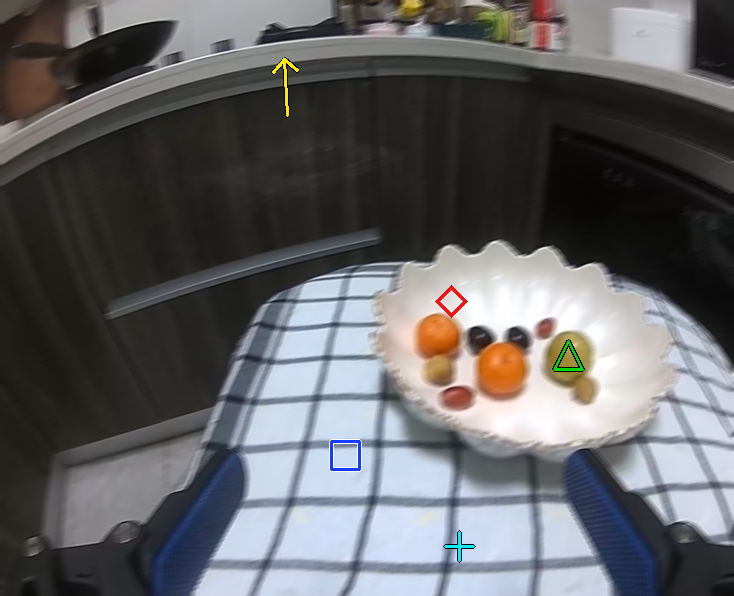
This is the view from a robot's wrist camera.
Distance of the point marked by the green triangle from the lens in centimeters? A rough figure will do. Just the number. 31
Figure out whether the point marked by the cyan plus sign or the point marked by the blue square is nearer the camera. point marked by the cyan plus sign
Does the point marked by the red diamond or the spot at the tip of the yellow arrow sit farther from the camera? spot at the tip of the yellow arrow
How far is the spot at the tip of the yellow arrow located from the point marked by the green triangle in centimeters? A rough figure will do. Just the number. 59
